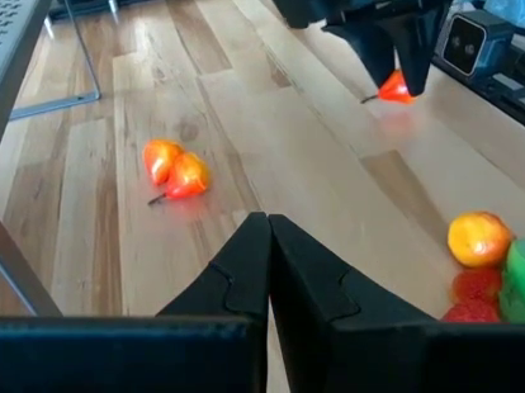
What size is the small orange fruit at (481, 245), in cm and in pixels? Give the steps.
True span ≈ 3.0 cm
Opposite edges: (481, 212), (481, 266)
Apparent span = 266 − 212 = 54 px
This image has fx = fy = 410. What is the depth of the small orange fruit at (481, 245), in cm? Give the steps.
Distance = focal length × true span / apparent span = 410 × 3.0 / 54 = 22.8 cm
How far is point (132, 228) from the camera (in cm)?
29.4
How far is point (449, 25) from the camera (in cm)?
39.2
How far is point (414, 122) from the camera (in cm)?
35.1
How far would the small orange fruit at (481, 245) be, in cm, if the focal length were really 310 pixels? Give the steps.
Distance = focal length × true span / apparent span = 310 × 3.0 / 54 = 17.2 cm
